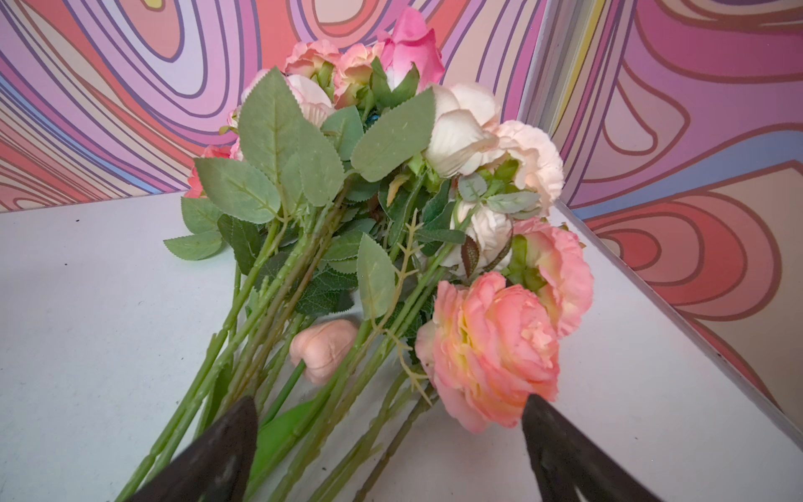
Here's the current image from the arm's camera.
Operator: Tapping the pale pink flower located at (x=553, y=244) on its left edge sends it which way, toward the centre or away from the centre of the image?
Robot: away from the centre
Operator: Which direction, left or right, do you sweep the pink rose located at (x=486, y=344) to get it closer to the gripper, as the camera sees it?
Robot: left
